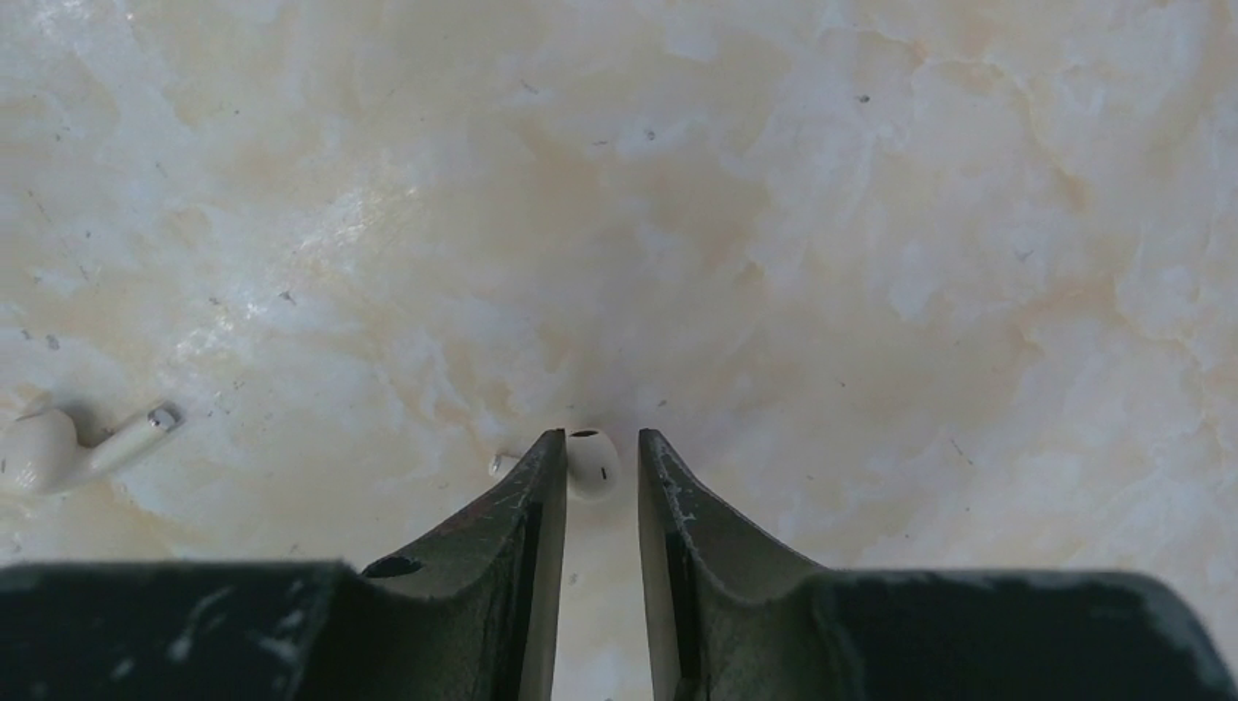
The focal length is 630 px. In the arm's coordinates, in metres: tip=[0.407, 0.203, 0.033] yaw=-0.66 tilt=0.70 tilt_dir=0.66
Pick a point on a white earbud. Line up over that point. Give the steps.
White earbud: at (48, 463)
Where the gripper would land: (592, 424)
Offset right in the picture ~ -0.117 m
Offset up in the picture ~ 0.000 m
Picture right, in the arm's axes = (cos(yaw), sin(yaw)) = (cos(-0.66), sin(-0.66)) = (0.790, -0.613)
Picture up, in the arm's axes = (-sin(yaw), cos(yaw)) = (0.613, 0.790)
Move = offset right * picture right + offset up * picture up = -0.117 * (0.790, -0.613) + 0.000 * (0.613, 0.790) = (-0.092, 0.072) m
Target = tip + move = (0.407, 0.203) + (-0.092, 0.072) = (0.315, 0.275) m
Distance to move = sqrt((-0.092)**2 + 0.072**2) = 0.117 m
Lined up before moving (within 0.02 m)? 0.117 >= 0.02, so no
